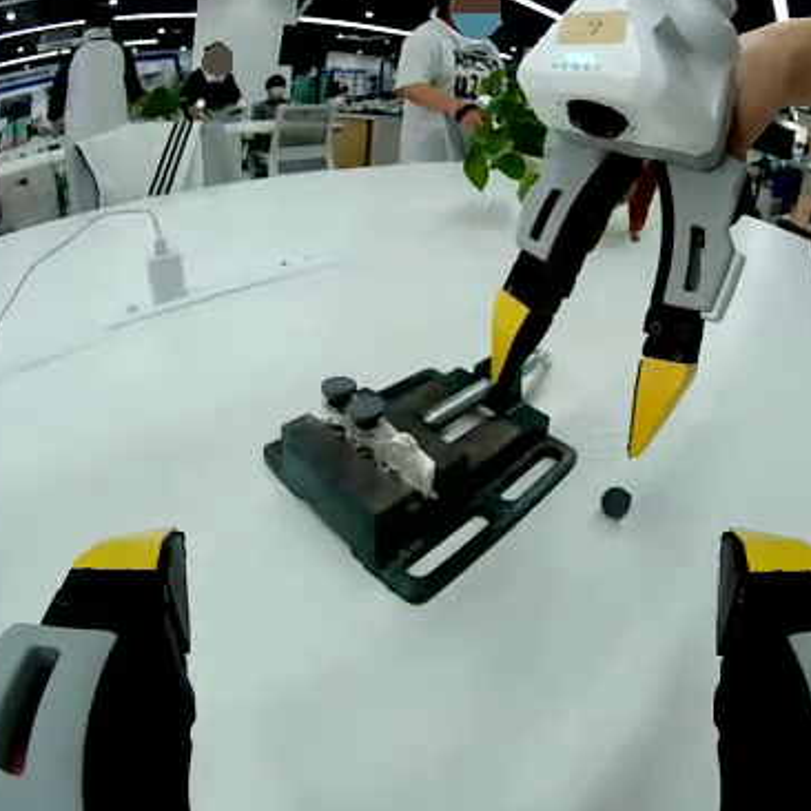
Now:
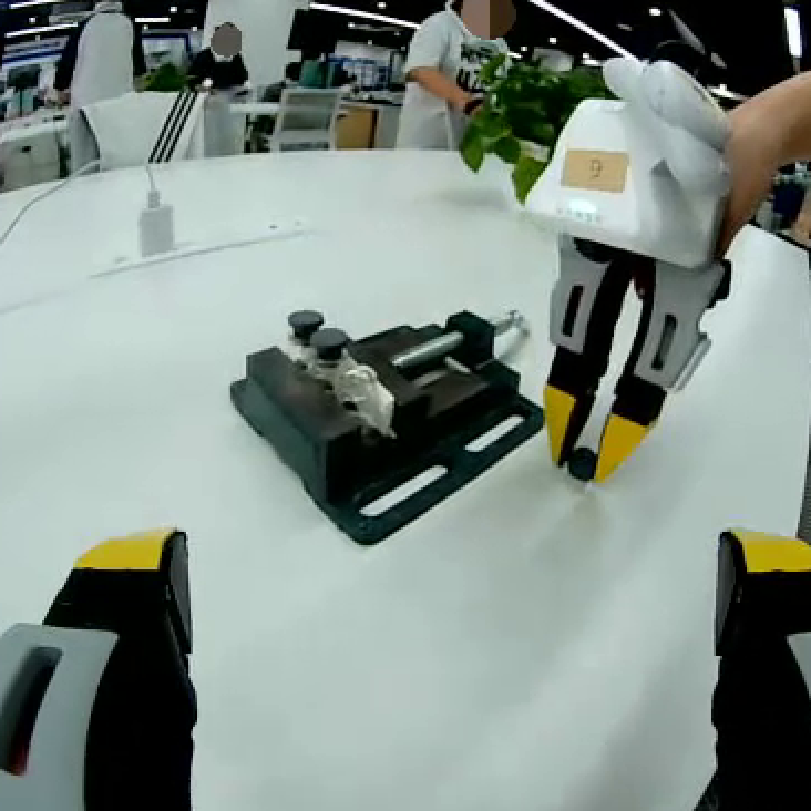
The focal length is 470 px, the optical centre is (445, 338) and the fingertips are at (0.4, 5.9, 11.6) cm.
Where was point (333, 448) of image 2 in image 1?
[381, 520]
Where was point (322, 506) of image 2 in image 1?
[371, 570]
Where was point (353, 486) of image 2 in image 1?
[399, 547]
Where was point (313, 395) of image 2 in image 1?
[357, 468]
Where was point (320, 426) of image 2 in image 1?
[366, 499]
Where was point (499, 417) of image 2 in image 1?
[532, 459]
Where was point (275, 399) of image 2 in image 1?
[318, 471]
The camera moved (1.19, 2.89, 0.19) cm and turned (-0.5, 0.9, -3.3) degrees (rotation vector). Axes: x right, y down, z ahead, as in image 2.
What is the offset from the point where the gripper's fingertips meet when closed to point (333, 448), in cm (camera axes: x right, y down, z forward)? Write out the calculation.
Match in image 1: (381, 520)
Lens distortion: too large to triangulate
Depth by eye ≈ 19.1 cm
Right of the camera ≈ -4.7 cm
Down from the camera ≈ 4.7 cm
From the fingertips = (right, down, depth) − fingertips = (-4.7, 4.7, 19.1) − (0.4, 5.9, 11.6) = (-5.1, -1.2, 7.5) cm
Between the fingers? no
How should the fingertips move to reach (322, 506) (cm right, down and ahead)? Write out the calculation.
Match in image 1: (371, 570)
Lens distortion: too large to triangulate
Depth by eye ≈ 20.4 cm
Right of the camera ≈ -5.7 cm
Down from the camera ≈ 7.9 cm
From the fingertips = (right, down, depth) − fingertips = (-5.7, 7.9, 20.4) − (0.4, 5.9, 11.6) = (-6.1, 2.0, 8.8) cm
Between the fingers? no
